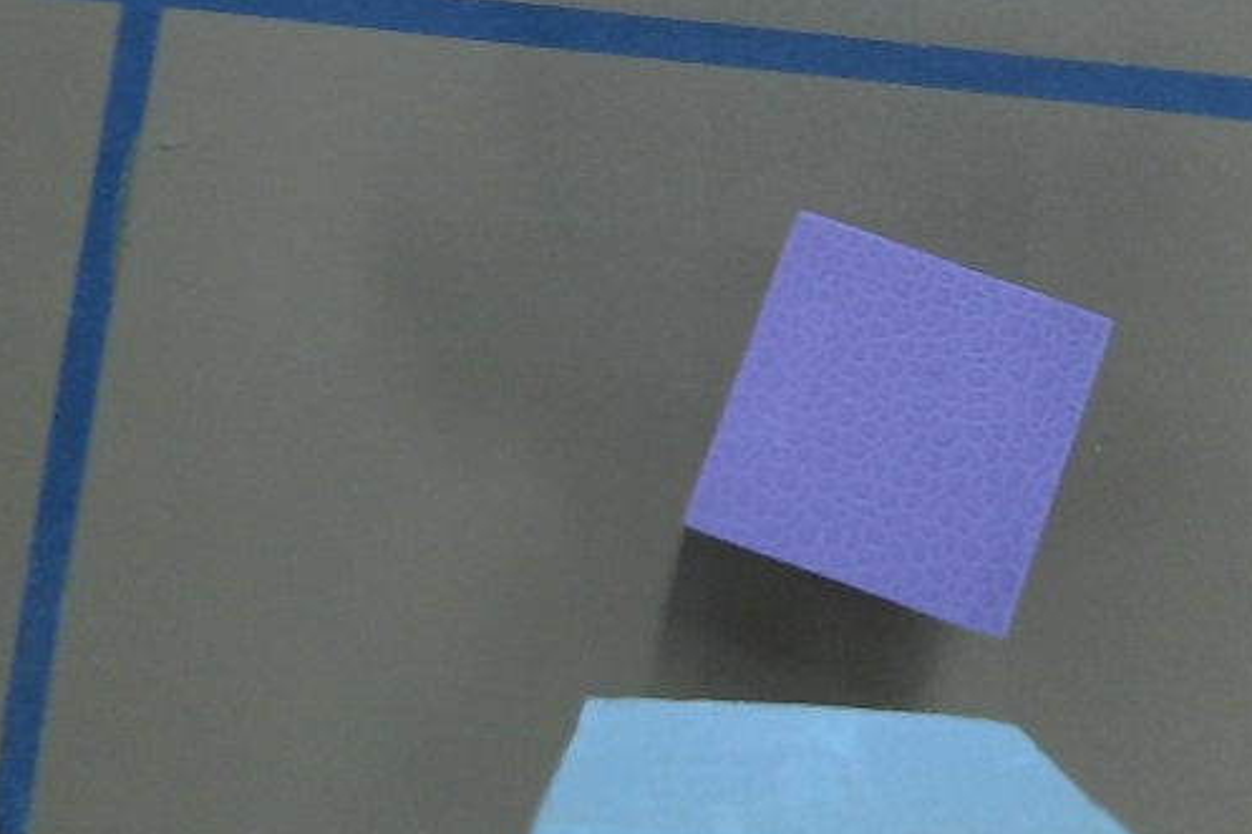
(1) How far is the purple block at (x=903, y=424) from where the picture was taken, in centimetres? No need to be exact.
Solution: Its depth is about 21 cm.
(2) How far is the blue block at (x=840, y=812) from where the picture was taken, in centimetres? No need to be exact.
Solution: Its depth is about 12 cm.
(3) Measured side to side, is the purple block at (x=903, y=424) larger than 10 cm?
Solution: no
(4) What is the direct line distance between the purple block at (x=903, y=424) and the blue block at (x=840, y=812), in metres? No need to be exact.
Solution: Close to 0.10 m.
